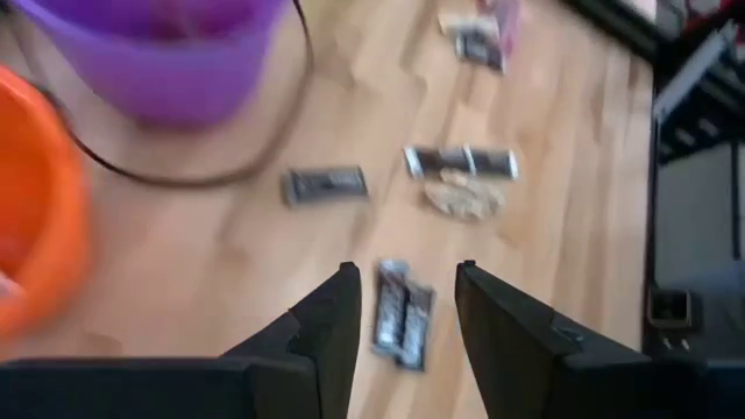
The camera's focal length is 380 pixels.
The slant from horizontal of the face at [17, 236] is 14°.
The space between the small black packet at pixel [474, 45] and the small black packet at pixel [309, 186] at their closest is 22 cm.
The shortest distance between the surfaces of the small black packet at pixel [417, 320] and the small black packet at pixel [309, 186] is 9 cm.
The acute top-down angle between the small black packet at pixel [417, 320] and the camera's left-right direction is 80°.
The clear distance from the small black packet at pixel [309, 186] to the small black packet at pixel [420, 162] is 6 cm.
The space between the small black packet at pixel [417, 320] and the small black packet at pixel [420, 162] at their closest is 11 cm.
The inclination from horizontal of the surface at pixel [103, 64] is 82°.
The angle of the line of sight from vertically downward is 26°.
